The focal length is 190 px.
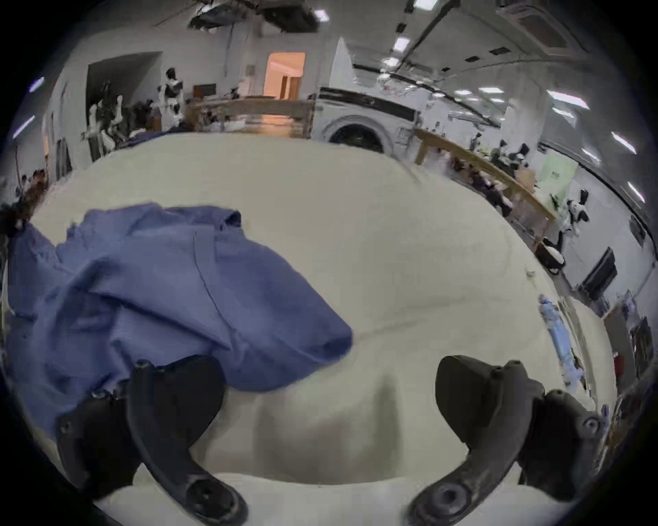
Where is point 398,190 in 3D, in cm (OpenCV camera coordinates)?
(15.8, -16.6, 40.5)

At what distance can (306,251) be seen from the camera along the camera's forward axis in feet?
0.681

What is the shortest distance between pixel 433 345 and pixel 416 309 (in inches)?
1.61

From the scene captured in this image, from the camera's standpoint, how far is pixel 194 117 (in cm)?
268.5

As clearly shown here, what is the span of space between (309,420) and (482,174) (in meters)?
5.451

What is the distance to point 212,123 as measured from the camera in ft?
8.589

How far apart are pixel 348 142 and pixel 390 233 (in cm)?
105.9

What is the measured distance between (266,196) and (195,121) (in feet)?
15.490

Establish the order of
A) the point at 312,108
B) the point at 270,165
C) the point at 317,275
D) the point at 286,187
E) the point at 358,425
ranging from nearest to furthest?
the point at 358,425 < the point at 317,275 < the point at 286,187 < the point at 270,165 < the point at 312,108

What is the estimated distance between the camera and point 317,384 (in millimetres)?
118

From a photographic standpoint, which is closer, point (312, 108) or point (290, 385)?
point (290, 385)

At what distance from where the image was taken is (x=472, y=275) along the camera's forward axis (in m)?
0.239

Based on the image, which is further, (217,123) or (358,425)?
(217,123)

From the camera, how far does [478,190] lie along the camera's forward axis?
3437 mm

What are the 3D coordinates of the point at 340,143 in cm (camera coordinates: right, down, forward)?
(7.1, -74.7, 106.7)

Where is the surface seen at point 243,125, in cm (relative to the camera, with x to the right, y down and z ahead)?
(-161.7, -259.6, 284.6)

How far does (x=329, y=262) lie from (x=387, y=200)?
21.6cm

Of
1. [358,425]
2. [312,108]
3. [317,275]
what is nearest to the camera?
[358,425]

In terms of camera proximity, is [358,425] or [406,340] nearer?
[358,425]

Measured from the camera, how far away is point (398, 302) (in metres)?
0.181

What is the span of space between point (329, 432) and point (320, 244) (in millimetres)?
181

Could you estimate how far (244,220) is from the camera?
228 millimetres

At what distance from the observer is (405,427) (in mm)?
100
